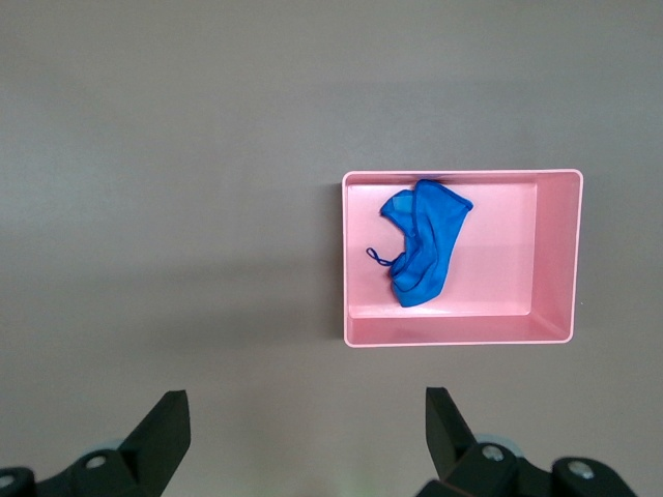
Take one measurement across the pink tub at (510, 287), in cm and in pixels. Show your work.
Real size ≈ 33.2 cm
Edges: (344, 259), (576, 257)
Size in pixels = √((576 - 344)² + (259 - 257)²) = 232 px
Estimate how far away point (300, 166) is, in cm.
62.4
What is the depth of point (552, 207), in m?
0.590
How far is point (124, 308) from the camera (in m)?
0.653
